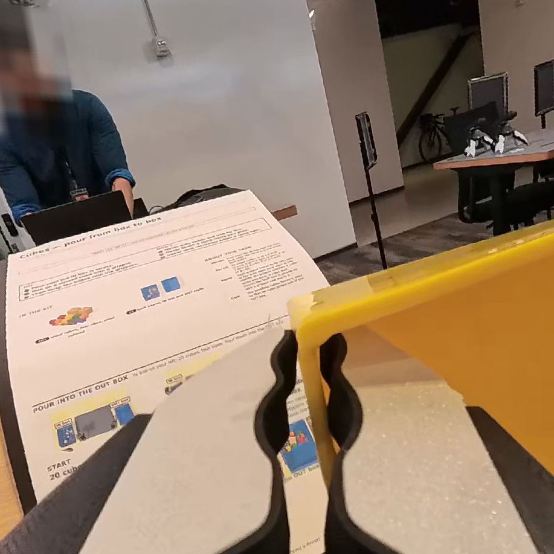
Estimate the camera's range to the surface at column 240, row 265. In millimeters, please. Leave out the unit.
490

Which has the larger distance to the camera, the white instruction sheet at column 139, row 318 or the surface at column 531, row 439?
white instruction sheet at column 139, row 318

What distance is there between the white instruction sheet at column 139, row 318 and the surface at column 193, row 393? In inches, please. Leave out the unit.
14.4

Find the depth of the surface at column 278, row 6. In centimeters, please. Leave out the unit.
469.2

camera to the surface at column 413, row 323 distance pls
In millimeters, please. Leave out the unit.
184

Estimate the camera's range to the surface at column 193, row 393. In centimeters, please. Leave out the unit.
9.6

